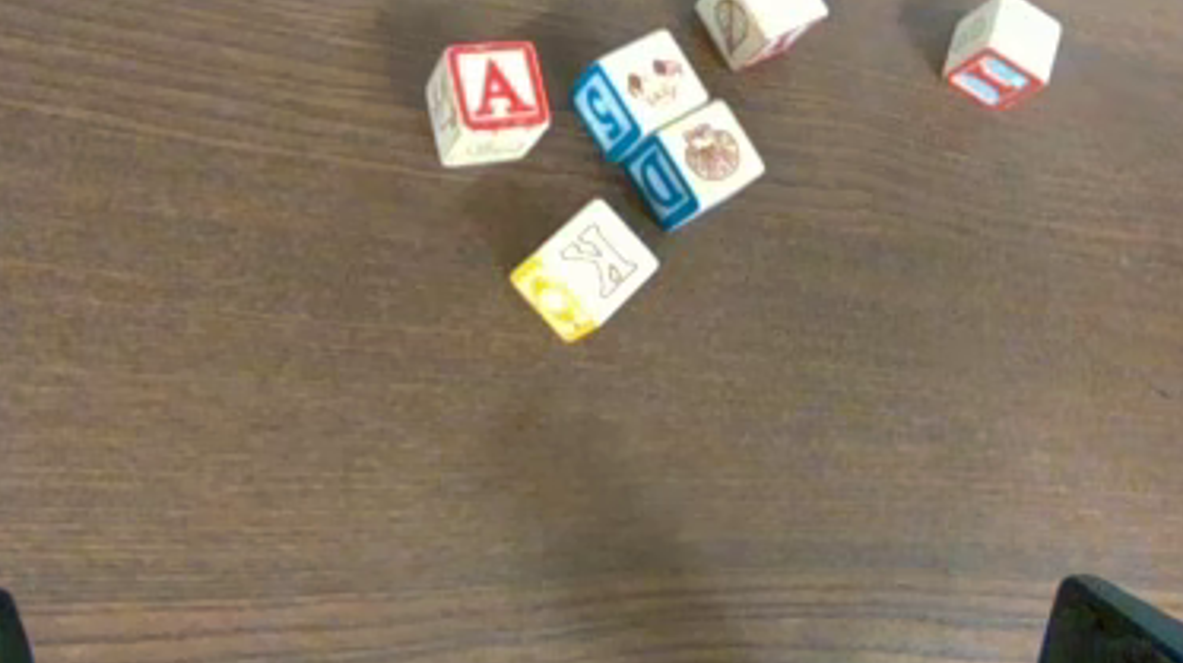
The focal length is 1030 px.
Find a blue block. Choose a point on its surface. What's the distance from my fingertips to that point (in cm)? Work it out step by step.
Where the fingertips would meet: pixel (534, 641), depth ≈ 9.5 cm
Blue block: pixel (594, 99), depth ≈ 35.9 cm
Ahead = object depth − fingertip depth = 35.9 − 9.5 = 26.4 cm
Right of the fingertips ≈ 1.8 cm
Down from the fingertips ≈ -9.5 cm
Straight-line distance = √(ahead² + right² + down²) = √(26.4² + 1.8² + (-9.5)²) = 28.1 cm
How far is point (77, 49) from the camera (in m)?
0.32
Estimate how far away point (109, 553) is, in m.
0.29
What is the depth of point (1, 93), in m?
0.31
